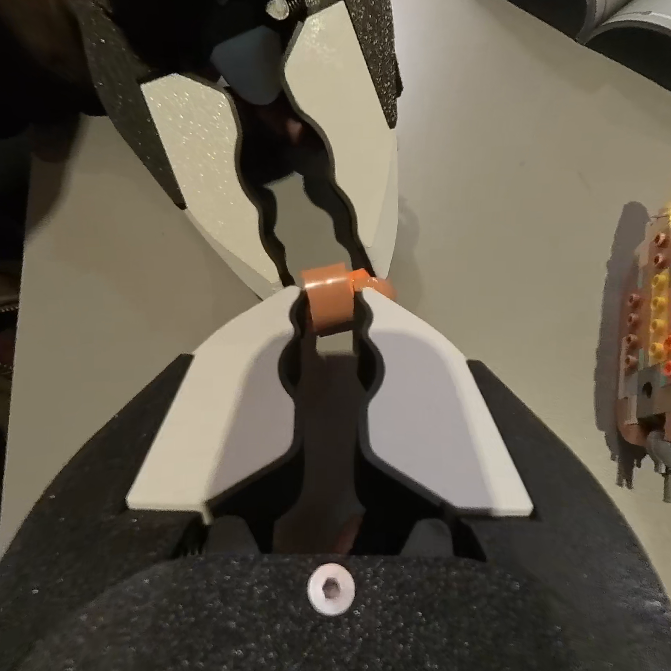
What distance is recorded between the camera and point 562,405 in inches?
5.97

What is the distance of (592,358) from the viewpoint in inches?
6.08

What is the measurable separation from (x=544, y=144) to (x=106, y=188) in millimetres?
240

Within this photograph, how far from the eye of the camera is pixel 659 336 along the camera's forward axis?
4.98 inches

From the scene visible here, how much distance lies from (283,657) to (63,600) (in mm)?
31

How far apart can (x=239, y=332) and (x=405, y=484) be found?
5.7 centimetres

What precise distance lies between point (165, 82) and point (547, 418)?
7.08 inches

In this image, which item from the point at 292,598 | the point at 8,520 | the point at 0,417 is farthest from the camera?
the point at 0,417

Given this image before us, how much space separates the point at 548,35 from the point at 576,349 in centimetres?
17.4

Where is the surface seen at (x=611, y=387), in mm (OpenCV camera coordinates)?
(105, 19, 150)

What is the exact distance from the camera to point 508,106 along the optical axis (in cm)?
19.5

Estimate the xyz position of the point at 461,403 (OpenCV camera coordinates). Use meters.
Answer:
(0.027, 0.014, 0.084)

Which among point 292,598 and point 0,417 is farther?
point 0,417

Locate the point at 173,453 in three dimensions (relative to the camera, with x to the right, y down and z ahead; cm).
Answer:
(-2.9, 2.1, 7.2)

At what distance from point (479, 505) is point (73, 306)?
0.218 m

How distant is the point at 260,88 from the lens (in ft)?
0.490

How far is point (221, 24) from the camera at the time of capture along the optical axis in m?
0.121

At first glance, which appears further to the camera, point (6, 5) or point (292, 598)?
point (6, 5)

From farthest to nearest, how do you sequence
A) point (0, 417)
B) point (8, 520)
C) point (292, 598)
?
point (0, 417), point (8, 520), point (292, 598)

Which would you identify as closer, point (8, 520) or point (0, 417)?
point (8, 520)

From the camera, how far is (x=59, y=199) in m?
0.230

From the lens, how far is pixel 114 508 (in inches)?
2.50

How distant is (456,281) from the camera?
17.3cm
